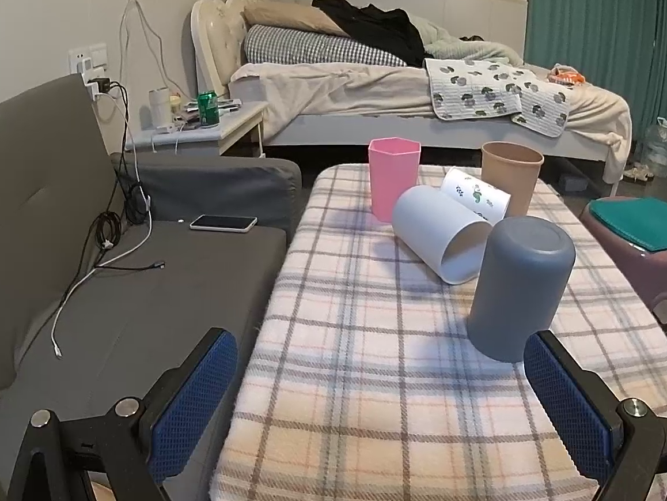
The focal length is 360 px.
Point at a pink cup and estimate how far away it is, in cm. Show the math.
Location: (393, 158)
Endpoints: (370, 180), (416, 180)
Apparent size = 416 - 370 = 46 px
True size: about 5.5 cm
Depth = focal length * true size / apparent size = 360 * 5.5 / 46 = 43.0 cm
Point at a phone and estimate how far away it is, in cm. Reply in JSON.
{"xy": [224, 223], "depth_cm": 79.7}
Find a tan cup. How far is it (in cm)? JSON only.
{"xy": [512, 166], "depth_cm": 41.9}
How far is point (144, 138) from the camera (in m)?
0.96
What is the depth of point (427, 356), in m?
0.27
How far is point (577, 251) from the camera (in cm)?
39.8
